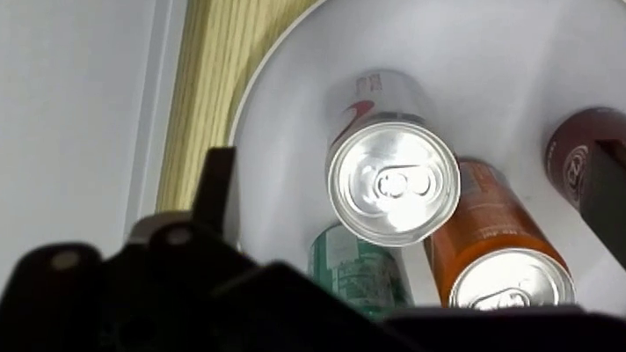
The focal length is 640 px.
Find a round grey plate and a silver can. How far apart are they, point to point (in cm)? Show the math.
Round grey plate: at (525, 45), depth ≈ 35.3 cm
Silver can: at (392, 162), depth ≈ 26.7 cm
Difference across the image ≈ 10.3 cm
Depth difference = 35.3 - 26.7 = 8.6 cm
Straight-line distance = sqrt(difference across the image^2 + depth difference^2) = sqrt(10.3^2 + 8.6^2) = 13.4 cm
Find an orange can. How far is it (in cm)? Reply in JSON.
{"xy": [498, 265], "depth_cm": 27.7}
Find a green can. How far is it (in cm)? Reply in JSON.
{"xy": [353, 267], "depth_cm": 32.8}
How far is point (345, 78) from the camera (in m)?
0.36
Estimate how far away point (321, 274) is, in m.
0.34
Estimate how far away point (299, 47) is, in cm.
35.3
